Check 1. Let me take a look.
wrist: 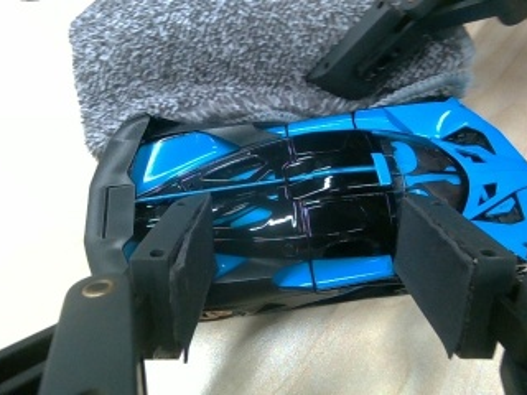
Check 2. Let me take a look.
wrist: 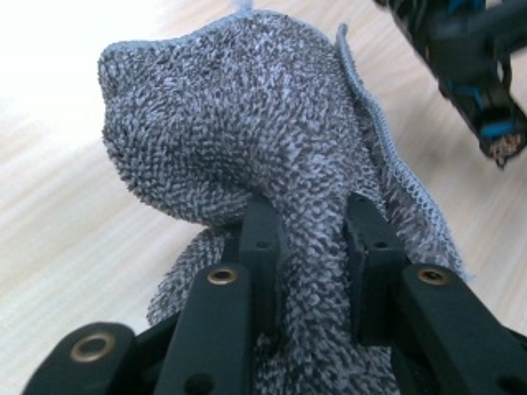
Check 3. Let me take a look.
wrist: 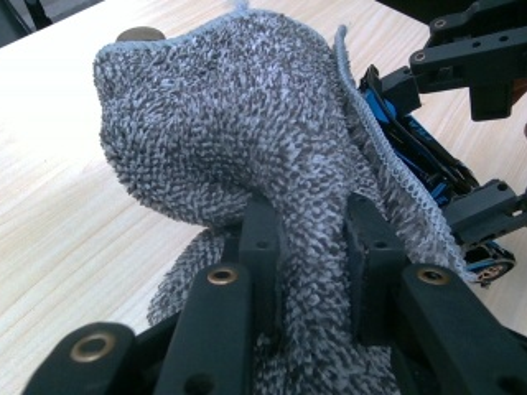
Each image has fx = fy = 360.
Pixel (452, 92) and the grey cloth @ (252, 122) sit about 340 mm from each other.
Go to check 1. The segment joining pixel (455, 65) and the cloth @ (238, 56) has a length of 82 mm.
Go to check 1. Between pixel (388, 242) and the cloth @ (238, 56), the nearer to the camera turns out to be pixel (388, 242).
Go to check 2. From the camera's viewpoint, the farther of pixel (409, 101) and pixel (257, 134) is pixel (409, 101).
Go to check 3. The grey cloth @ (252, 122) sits 92 mm from the camera.
